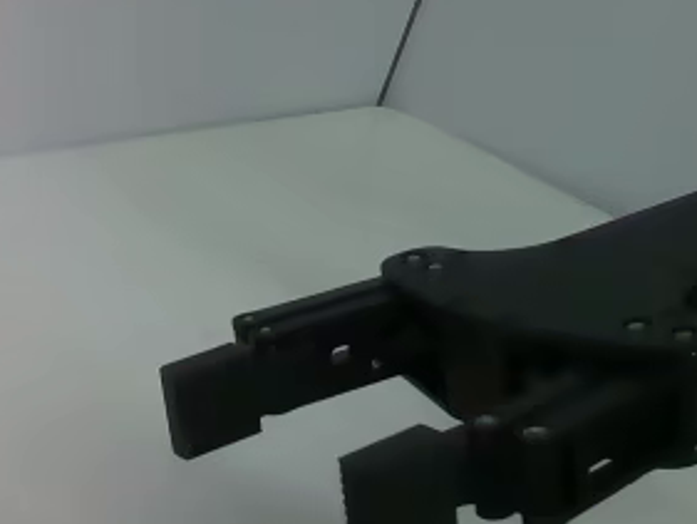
Looking at this photo, what's the depth of pixel (350,53)? (Unit: cm) Leave out the unit. 85.7
Along the viewing direction, how far away is pixel (162,229)? (Unit: cm) Leave out the unit. 62.7
Determine the additional camera distance of pixel (432,189) over pixel (564,453). (Unit: cm) Leave out the unit. 52.9
I'd like the distance from the camera to pixel (1,204). (Unit: cm) Leave out the unit. 59.7
Is pixel (142,21) at a shallower depth than pixel (408,6)? Answer yes or no. yes
